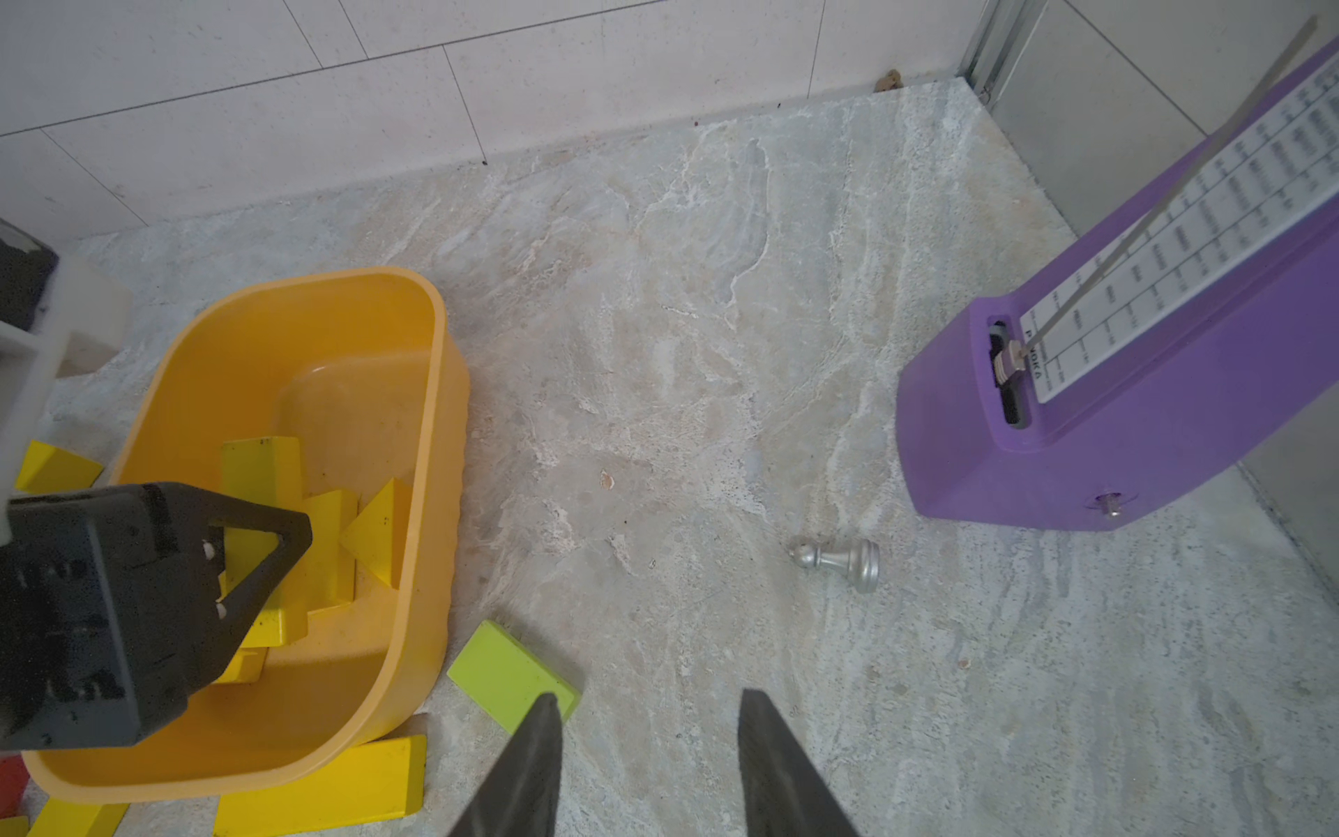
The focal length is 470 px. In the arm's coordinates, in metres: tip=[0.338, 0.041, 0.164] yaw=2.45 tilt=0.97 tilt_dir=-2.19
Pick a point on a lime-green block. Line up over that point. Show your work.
Lime-green block: at (495, 669)
Where the gripper would land: (687, 715)
Gap right in the picture ~ -0.093 m
Gap up in the picture ~ 0.018 m
Picture right, in the arm's axes = (cos(yaw), sin(yaw)) = (cos(2.45), sin(2.45)) = (-0.770, 0.638)
Picture up, in the arm's axes = (-sin(yaw), cos(yaw)) = (-0.638, -0.770)
Move = gap right * picture right + gap up * picture up = -0.093 * (-0.770, 0.638) + 0.018 * (-0.638, -0.770) = (0.060, -0.073) m
New position = tip + move = (0.338, 0.041) + (0.060, -0.073) = (0.398, -0.032) m
Length of the move = sqrt(0.060**2 + (-0.073)**2) = 0.094 m
Lined up before moving (within 0.02 m)? 0.094 >= 0.02, so no
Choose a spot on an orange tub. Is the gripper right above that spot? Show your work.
Orange tub: at (323, 358)
Where the gripper would land: (687, 715)
Gap right in the picture ~ -0.244 m
Gap up in the picture ~ 0.201 m
Picture right, in the arm's axes = (cos(yaw), sin(yaw)) = (cos(2.45), sin(2.45)) = (-0.770, 0.638)
Picture up, in the arm's axes = (-sin(yaw), cos(yaw)) = (-0.638, -0.770)
Move = gap right * picture right + gap up * picture up = -0.244 * (-0.770, 0.638) + 0.201 * (-0.638, -0.770) = (0.060, -0.310) m
New position = tip + move = (0.338, 0.041) + (0.060, -0.310) = (0.398, -0.269) m
Length of the move = sqrt(0.060**2 + (-0.310)**2) = 0.316 m
Lined up (within 0.02 m)? 0.316 >= 0.02, so no
